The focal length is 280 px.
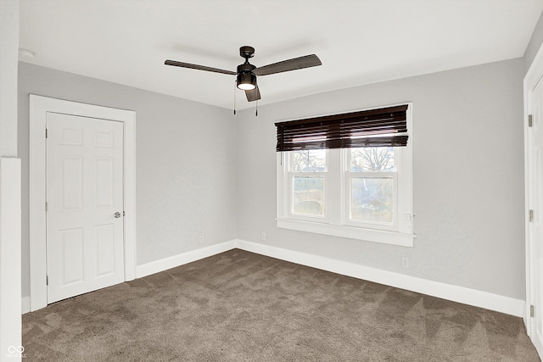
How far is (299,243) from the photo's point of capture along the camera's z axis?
4309 millimetres

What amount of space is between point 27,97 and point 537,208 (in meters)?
4.73

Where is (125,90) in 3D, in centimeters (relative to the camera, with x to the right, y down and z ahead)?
(-186, -116, 361)

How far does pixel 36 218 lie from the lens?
290cm

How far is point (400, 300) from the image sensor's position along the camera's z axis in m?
3.07

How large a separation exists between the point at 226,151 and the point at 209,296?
2.53m

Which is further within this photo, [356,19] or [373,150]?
[373,150]

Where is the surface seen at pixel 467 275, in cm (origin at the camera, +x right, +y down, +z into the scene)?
(208, 101, 298)

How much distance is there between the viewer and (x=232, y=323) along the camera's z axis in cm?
263

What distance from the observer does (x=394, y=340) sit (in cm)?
236

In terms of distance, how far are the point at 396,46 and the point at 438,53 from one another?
1.57ft

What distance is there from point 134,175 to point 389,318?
11.1 ft

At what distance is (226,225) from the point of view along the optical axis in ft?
16.2

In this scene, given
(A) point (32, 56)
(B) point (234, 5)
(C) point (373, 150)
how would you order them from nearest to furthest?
1. (B) point (234, 5)
2. (A) point (32, 56)
3. (C) point (373, 150)

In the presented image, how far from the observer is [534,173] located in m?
2.29

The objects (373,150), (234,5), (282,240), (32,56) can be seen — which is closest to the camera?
(234,5)

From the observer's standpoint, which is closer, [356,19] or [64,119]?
[356,19]

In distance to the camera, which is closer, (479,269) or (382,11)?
(382,11)

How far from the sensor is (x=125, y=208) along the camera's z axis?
362cm

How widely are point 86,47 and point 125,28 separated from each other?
60 cm

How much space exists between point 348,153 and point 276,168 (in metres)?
1.21

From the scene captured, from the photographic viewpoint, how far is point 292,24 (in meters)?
2.18

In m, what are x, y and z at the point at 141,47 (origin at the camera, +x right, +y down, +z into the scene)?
(-1.18, -1.22, 2.56)
